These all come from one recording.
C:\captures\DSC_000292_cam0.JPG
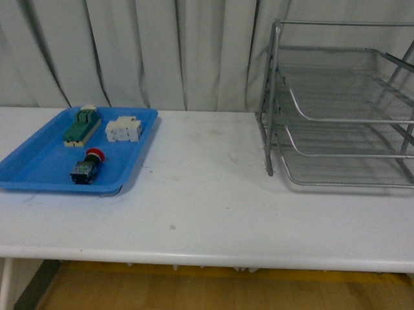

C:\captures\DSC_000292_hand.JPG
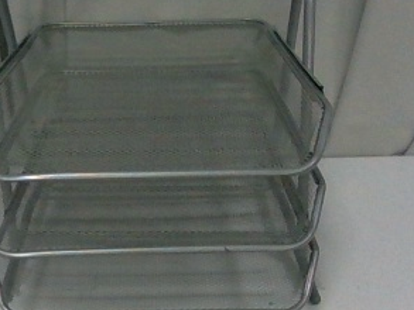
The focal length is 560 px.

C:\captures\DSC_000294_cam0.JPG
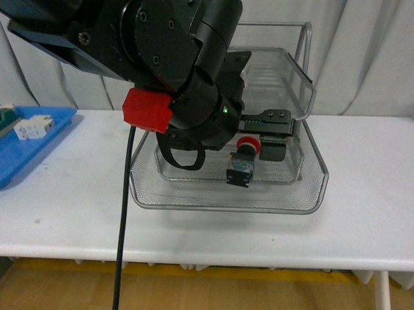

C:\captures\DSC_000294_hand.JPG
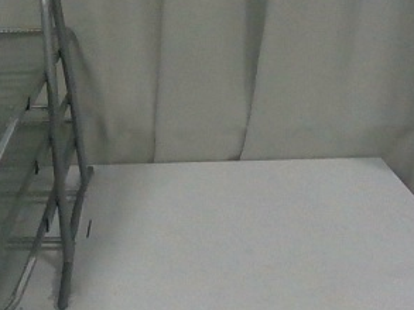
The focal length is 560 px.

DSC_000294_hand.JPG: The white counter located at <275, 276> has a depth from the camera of 21 inches.
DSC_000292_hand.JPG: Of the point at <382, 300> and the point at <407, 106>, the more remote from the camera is the point at <407, 106>.
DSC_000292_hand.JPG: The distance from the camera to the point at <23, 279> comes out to 20 inches.
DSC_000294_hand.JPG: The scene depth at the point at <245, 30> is 27 inches.
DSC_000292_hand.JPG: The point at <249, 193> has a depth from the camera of 27 inches.
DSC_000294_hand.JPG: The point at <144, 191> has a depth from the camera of 27 inches.
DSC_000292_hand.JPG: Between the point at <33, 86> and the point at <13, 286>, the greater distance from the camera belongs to the point at <33, 86>.
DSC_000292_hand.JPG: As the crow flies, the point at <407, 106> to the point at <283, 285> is 13 inches.
